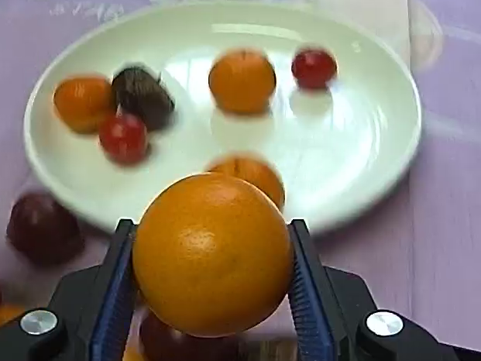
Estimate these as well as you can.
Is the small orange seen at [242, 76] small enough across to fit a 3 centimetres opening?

Nope.

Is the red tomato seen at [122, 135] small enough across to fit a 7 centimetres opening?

Yep.

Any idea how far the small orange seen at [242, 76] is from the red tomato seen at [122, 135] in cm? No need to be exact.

About 9 centimetres.

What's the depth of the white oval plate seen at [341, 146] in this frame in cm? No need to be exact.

About 29 centimetres.

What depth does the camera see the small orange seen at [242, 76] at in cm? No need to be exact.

About 31 centimetres.

